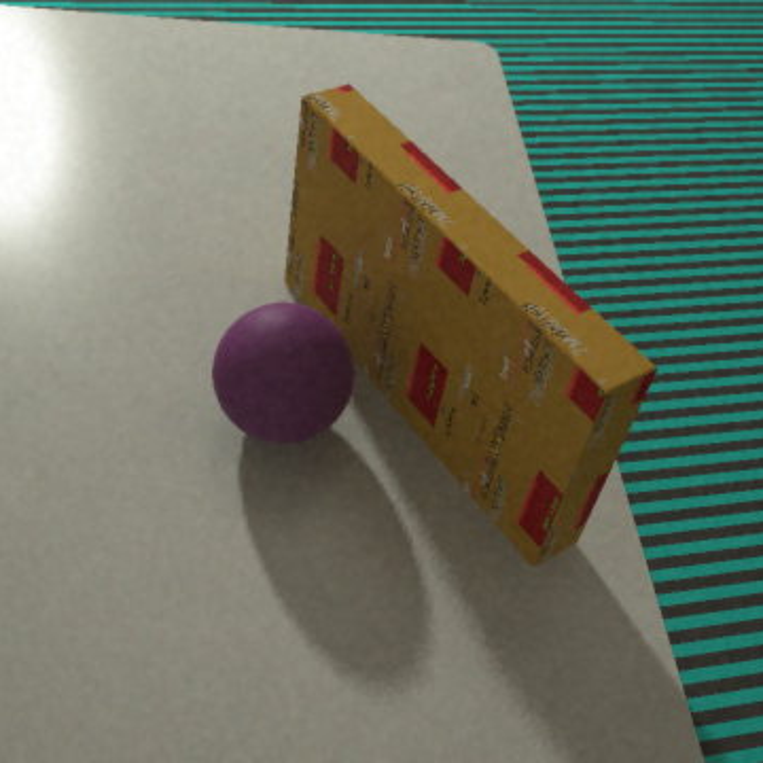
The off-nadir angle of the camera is 44°.
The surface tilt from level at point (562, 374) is 90°.
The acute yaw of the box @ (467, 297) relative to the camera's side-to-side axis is 55°.
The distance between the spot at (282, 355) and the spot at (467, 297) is 8 cm.
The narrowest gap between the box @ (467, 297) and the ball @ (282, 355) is 2 cm.
